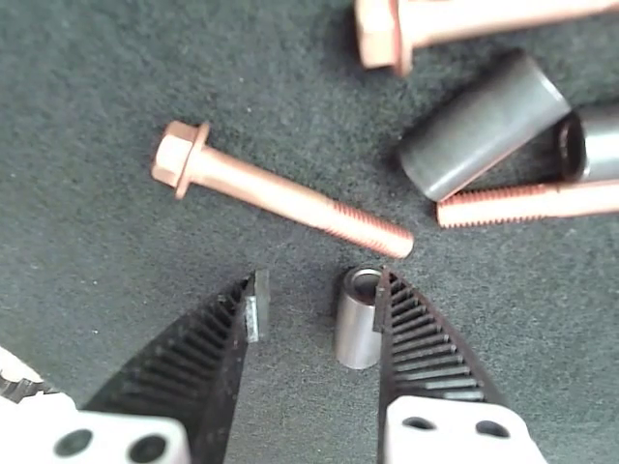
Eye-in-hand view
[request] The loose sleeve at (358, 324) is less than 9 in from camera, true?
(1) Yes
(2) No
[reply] 1
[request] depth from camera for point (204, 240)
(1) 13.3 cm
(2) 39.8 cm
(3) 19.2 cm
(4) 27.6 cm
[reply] 1
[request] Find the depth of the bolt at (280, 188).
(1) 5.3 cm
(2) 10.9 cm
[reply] 2
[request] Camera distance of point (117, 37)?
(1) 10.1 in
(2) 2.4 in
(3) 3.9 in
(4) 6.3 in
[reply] 3
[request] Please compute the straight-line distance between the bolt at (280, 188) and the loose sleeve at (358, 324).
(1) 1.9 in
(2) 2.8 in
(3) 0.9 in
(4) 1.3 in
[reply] 1
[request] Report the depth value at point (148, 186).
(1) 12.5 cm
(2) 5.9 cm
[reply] 1
